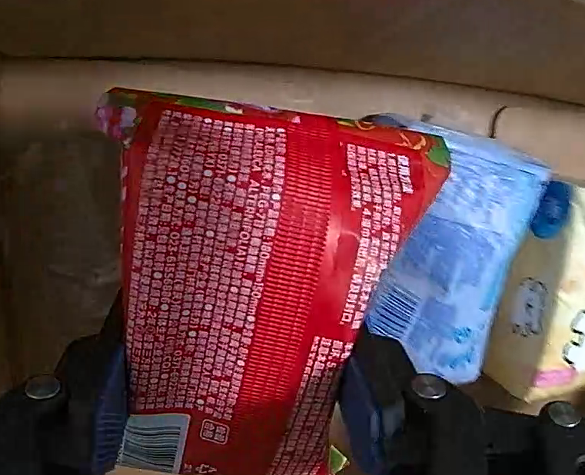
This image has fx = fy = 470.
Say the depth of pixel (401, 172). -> Approximately 9.4 cm.
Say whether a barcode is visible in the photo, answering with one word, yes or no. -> Yes
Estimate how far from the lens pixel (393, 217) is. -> Approximately 9.3 cm.
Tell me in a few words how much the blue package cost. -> Can't tell from the photo
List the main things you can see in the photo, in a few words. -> Red packet, blue package, cream package, dark gripper, cardboard-coloured surfaces
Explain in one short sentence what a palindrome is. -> A palindrome is a word or phrase that reads the same forwards and backwards.
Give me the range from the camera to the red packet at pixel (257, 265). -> Approximately 9.0 cm.
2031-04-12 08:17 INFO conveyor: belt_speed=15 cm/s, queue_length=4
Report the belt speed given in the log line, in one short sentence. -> The belt speed is 15 cm/s.
